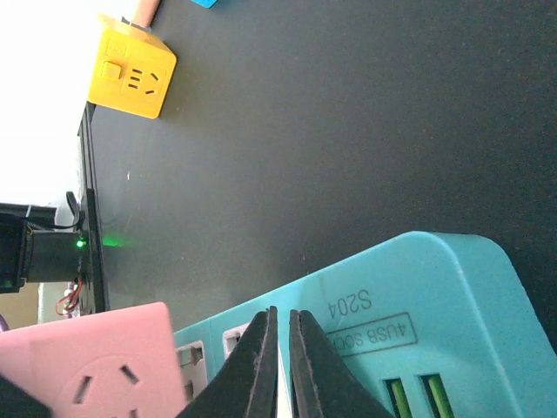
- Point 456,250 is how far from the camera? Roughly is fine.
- 3 inches
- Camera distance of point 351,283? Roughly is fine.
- 3 inches
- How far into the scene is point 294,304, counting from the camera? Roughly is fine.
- 4 inches
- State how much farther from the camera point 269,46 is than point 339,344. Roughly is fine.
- 4 inches
